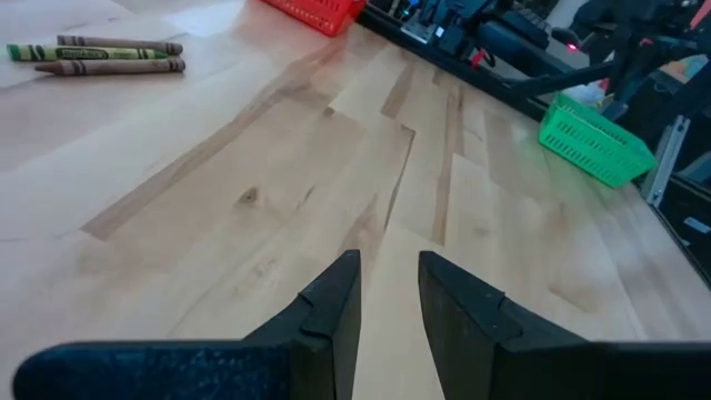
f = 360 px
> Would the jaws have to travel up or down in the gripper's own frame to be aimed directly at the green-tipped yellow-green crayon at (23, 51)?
Up.
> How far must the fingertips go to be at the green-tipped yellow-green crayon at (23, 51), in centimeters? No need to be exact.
About 26 centimetres.
